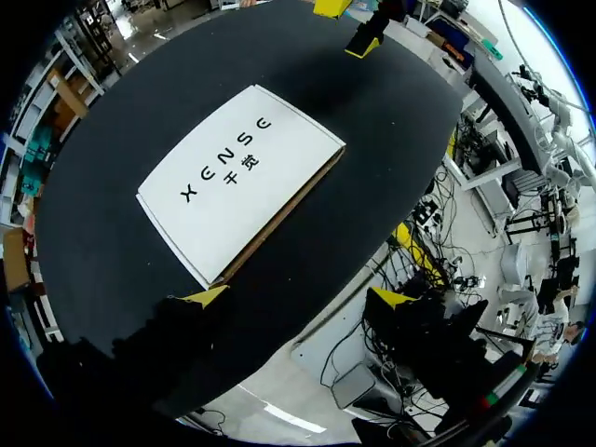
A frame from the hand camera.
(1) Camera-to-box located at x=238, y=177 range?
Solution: 17.8 cm, roughly.
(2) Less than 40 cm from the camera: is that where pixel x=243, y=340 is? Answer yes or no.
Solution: Yes.
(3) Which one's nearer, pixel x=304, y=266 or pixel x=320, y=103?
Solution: The closer one is pixel x=304, y=266.
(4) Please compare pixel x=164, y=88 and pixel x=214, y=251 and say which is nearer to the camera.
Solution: Looks like pixel x=214, y=251.
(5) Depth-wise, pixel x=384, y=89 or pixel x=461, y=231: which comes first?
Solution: Pixel x=384, y=89, by the look of it.
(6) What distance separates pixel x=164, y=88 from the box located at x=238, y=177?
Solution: Close to 28.1 cm.
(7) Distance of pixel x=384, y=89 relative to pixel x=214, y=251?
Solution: They're about 35.6 cm apart.
